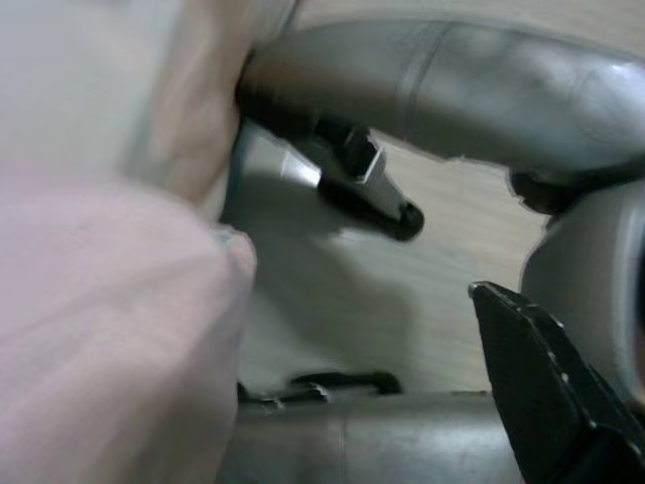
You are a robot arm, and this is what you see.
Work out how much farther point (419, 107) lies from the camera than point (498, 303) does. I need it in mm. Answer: 174mm
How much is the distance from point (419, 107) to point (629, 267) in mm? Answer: 152mm
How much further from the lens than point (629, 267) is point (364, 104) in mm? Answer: 104mm
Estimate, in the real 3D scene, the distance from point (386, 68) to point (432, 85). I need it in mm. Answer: 37mm
